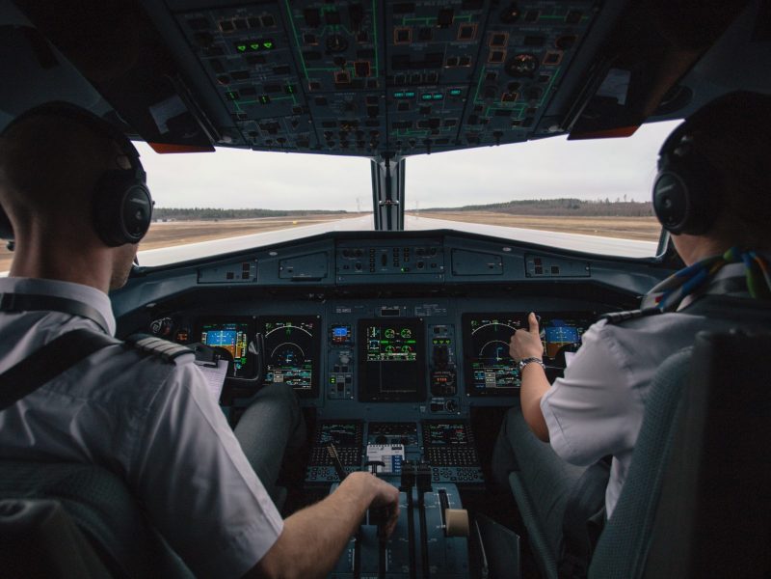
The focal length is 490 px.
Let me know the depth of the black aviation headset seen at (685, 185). 83.3 centimetres, roughly.
